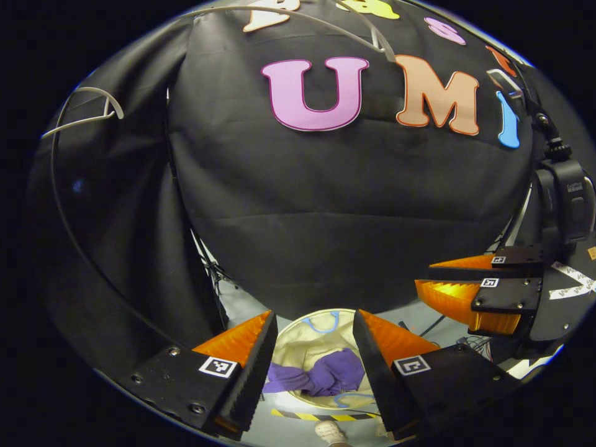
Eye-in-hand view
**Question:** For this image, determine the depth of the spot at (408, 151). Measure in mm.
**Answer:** That's 497 mm.

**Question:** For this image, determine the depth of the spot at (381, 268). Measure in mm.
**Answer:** That's 712 mm.

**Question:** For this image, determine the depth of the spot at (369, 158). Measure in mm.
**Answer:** That's 525 mm.

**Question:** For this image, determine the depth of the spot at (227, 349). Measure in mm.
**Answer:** That's 92 mm.

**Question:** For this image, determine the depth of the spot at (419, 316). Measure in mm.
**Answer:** That's 771 mm.

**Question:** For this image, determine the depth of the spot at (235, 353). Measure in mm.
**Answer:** That's 89 mm.

